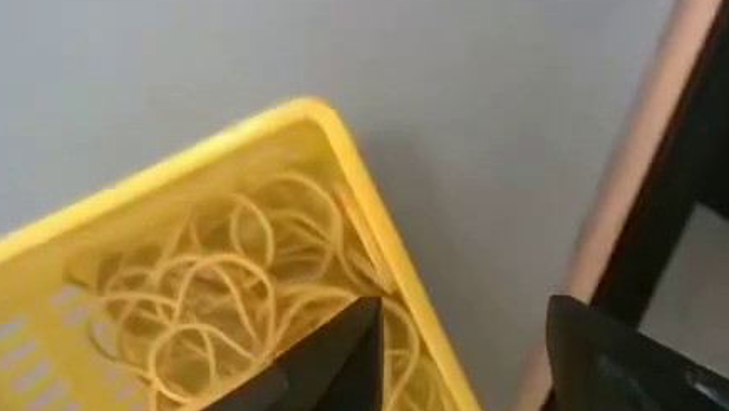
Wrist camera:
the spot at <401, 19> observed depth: 17.0 cm
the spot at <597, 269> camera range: 18.7 cm
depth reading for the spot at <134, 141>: 17.9 cm
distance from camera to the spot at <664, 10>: 16.9 cm
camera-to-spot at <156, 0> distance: 17.0 cm
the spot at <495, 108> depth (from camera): 17.6 cm
